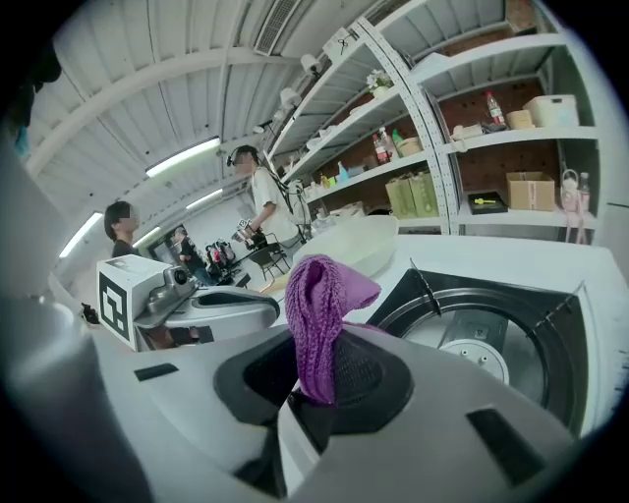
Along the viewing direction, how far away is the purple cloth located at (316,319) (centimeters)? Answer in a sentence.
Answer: In this image, the depth of the purple cloth located at (316,319) is roughly 8.4cm.
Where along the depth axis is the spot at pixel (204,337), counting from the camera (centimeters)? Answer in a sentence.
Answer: Seen from the camera, the spot at pixel (204,337) lies at a depth of 10.0cm.
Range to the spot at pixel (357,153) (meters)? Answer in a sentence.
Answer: The spot at pixel (357,153) has a depth from the camera of 1.605m.
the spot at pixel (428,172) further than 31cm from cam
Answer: yes
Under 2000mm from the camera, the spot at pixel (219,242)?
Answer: no
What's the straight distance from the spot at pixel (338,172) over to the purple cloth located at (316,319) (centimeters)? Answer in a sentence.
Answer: As the crow flies, the spot at pixel (338,172) to the purple cloth located at (316,319) is 227.4cm.
